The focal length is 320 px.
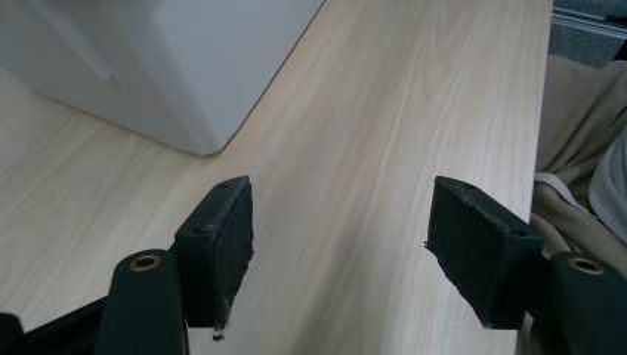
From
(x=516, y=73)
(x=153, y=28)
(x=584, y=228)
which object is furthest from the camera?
(x=584, y=228)

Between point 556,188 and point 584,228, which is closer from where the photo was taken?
point 584,228

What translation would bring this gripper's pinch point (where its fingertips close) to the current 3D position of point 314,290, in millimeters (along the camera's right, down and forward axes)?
(-9, 48, 43)

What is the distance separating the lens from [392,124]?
19.9cm

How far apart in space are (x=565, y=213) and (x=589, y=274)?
0.250m

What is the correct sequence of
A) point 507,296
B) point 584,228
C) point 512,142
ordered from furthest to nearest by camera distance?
point 584,228 > point 512,142 > point 507,296

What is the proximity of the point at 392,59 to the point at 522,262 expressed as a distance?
0.605 feet

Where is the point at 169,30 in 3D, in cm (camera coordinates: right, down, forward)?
(-5.2, -5.3, 11.5)

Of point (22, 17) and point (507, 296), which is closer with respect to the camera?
point (507, 296)

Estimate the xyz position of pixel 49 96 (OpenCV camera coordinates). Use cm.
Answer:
(-16.7, -5.1, 20.1)

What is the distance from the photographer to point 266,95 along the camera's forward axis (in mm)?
211

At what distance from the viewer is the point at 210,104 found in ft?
0.520

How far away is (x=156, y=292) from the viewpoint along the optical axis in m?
0.059

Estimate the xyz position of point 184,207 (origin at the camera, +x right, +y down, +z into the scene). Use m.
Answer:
(-0.072, 0.016, 0.177)

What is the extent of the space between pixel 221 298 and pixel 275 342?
90 mm

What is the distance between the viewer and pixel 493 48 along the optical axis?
229 millimetres

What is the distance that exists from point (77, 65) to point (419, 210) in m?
0.179

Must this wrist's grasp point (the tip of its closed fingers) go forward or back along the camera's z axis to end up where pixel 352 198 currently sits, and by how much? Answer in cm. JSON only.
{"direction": "forward", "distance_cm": 6.4}

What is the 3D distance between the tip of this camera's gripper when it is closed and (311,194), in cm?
6.7

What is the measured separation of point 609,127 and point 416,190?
24.8 centimetres

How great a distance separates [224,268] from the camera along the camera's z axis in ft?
0.244

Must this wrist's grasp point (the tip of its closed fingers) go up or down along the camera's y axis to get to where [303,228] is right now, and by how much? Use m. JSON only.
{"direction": "down", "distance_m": 0.019}

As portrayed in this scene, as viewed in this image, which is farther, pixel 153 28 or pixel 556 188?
pixel 556 188

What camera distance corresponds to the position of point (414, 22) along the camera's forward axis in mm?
243

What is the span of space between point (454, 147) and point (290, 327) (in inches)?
5.36

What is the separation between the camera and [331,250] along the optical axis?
165 millimetres

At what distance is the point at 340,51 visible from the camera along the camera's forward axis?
8.97 inches
